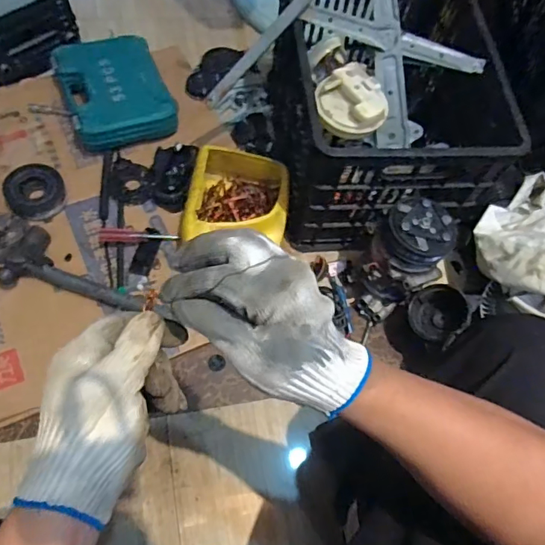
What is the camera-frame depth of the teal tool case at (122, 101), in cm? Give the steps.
Opposite edges: (94, 40), (130, 147)
Actual span across the view ≈ 22.6 cm
Span in the image = sqrt((130 - 94)^2 + (147 - 40)^2) = 113 px
Focal length ≈ 480 px
Distance = focal length * actual span / span in the image = 480 * 22.6 / 113 = 96.0 cm
